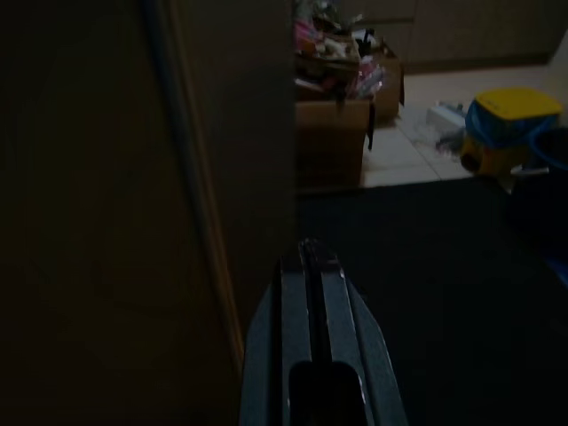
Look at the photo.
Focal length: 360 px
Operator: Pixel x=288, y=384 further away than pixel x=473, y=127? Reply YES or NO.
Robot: NO
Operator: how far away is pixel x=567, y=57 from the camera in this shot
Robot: 43.8 inches
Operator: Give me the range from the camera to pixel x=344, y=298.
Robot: 3.1 inches
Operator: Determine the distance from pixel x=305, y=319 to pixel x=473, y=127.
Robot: 55.3 inches
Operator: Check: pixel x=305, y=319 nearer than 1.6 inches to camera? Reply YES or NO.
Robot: NO
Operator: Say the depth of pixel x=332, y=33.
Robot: 55.0 inches
